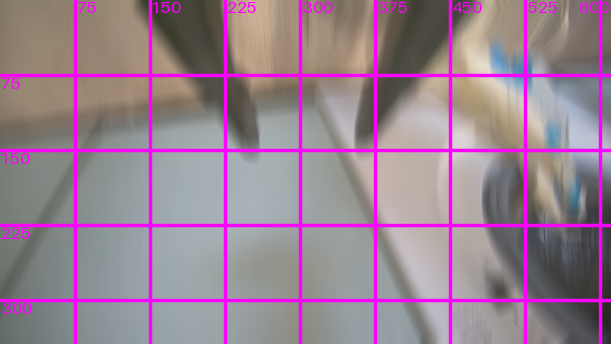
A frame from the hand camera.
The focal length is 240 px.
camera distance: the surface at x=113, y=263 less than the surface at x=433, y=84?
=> Yes.
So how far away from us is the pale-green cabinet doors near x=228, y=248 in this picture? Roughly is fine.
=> 10 in.
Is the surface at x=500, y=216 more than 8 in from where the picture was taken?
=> Yes.
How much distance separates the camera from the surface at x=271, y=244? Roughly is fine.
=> 11 in.
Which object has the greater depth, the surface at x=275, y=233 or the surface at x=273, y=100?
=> The surface at x=273, y=100.
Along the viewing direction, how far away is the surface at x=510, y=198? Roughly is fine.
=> 14 in.
